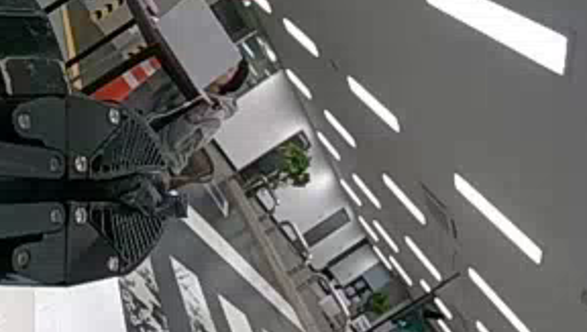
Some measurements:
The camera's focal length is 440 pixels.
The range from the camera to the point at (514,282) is 5.00 m.
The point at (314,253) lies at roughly 8.01 m from the camera.
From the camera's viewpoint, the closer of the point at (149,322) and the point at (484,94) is the point at (149,322).
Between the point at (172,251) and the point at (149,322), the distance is 1.13 m.
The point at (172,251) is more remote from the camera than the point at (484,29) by 0.64 m.
